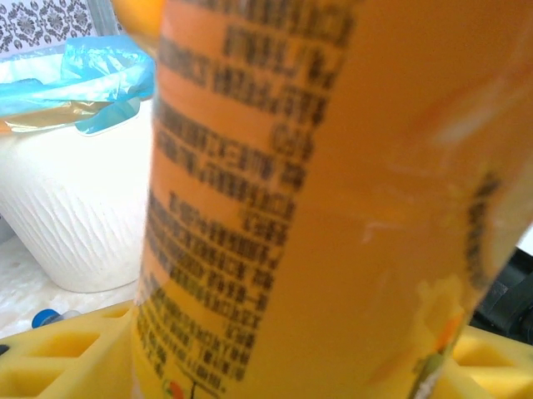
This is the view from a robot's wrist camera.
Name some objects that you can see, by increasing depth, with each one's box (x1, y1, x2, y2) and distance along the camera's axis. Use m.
1. black plastic object: [471, 249, 533, 344], 0.287 m
2. white trash bin: [0, 101, 152, 293], 0.392 m
3. blue plastic bag: [0, 35, 155, 121], 0.414 m

